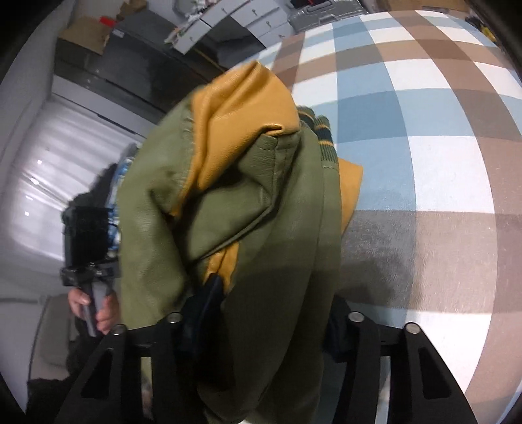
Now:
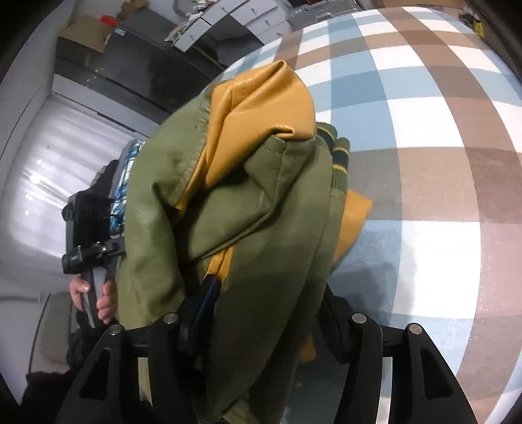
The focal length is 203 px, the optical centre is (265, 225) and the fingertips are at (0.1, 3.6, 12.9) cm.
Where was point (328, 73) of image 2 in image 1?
[334, 80]
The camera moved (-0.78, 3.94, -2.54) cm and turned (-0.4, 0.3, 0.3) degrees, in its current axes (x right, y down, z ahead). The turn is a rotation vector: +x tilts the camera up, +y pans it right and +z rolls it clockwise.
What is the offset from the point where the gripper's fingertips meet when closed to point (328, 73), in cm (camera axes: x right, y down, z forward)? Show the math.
Match in image 1: (334, 80)
Lens distortion: too large to triangulate
Estimated depth ≈ 18.4 cm
Right of the camera ≈ 7.5 cm
Down from the camera ≈ -18.3 cm
Offset = (right, down, depth) - fingertips = (7.5, -18.3, 18.4) - (0.1, 3.6, 12.9) = (7.4, -21.9, 5.5) cm
Between the fingers? no
